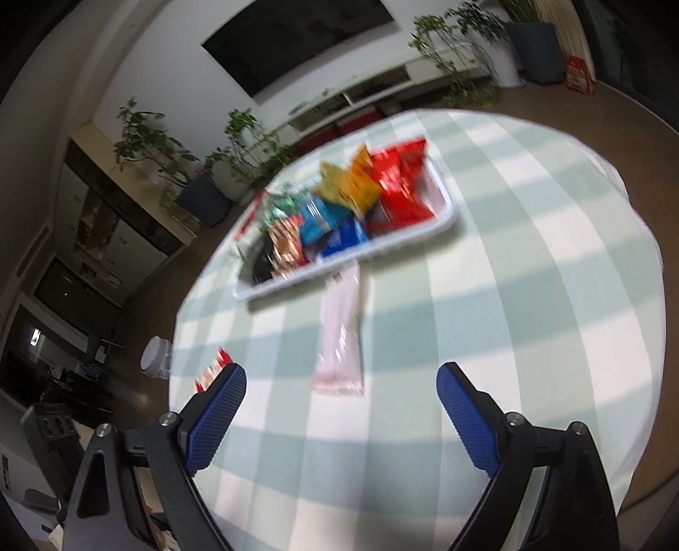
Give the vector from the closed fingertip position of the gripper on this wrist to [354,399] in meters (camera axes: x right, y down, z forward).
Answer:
(0.009, 0.042, 0.051)

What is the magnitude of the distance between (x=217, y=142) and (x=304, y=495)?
8.691ft

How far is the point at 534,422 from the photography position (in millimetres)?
105

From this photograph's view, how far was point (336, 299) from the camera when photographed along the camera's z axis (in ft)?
0.74

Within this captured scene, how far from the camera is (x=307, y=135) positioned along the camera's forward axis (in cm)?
179.5

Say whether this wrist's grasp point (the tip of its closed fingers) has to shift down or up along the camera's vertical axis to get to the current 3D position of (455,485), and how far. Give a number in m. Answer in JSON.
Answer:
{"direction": "down", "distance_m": 0.075}

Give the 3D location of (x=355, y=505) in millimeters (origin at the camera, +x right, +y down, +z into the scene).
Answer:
(10, 141, 132)

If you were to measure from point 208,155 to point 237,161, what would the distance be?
0.42 meters

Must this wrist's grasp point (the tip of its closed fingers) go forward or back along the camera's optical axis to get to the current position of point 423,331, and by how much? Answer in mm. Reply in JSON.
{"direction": "forward", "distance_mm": 52}

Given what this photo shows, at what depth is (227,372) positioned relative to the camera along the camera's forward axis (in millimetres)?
96

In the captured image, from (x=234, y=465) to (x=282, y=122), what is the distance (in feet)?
6.98

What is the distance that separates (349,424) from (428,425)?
58mm

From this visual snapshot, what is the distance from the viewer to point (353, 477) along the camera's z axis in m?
0.14

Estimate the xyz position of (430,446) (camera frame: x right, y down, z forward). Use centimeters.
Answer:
(5.5, 9.4, 13.3)

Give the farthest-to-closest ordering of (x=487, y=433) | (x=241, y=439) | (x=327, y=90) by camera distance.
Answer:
1. (x=327, y=90)
2. (x=241, y=439)
3. (x=487, y=433)

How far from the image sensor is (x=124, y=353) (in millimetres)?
2539

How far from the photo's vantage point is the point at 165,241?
2.63 meters

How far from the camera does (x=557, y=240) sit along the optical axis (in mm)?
147

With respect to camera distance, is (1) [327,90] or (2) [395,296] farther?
(1) [327,90]

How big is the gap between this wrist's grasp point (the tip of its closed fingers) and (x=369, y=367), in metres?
0.07

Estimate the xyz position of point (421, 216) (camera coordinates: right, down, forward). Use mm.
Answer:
(73, -70, 220)

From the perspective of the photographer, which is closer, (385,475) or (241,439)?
(385,475)

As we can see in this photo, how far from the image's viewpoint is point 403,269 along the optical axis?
22.1cm

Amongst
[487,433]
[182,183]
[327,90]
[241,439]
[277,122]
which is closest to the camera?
[487,433]

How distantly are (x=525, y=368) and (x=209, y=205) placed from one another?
261.7 centimetres

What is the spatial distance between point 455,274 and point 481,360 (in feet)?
0.24

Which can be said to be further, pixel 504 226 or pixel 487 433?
pixel 504 226
